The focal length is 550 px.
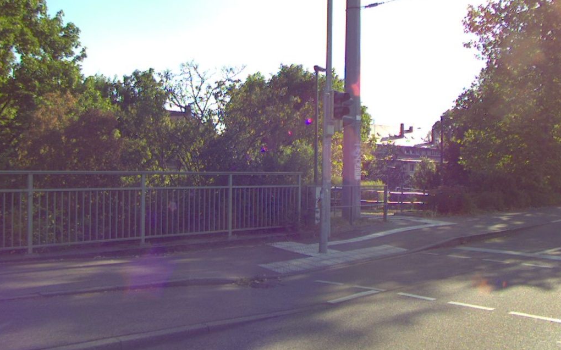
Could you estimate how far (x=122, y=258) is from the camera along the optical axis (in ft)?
28.6

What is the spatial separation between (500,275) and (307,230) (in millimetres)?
4685

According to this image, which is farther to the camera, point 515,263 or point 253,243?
point 253,243

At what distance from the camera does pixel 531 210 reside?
20.4 meters

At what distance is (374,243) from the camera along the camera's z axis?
12.0 m

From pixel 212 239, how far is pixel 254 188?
5.89 ft

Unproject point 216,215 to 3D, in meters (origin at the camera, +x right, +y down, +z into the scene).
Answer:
(-1.44, 0.85, 12.04)

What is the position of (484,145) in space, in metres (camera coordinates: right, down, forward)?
(9.15, -1.29, 26.32)

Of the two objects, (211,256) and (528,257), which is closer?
(211,256)

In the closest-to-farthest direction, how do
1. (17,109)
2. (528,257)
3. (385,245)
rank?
(528,257), (385,245), (17,109)

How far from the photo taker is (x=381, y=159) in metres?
46.8

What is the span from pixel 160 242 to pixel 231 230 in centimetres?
179

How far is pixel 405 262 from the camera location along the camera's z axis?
10120 mm

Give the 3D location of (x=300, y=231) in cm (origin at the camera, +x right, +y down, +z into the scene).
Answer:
(42, 122, 1246)

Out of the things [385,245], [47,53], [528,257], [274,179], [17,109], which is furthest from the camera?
[47,53]

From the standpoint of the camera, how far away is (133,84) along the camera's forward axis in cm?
4139

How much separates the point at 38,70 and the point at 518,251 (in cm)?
1302

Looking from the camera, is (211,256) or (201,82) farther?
(201,82)

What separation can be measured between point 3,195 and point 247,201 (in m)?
5.27

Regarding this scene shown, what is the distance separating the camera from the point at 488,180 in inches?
879

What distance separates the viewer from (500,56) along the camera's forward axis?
25063mm

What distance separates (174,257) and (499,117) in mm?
21021

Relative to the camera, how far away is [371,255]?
10849 millimetres
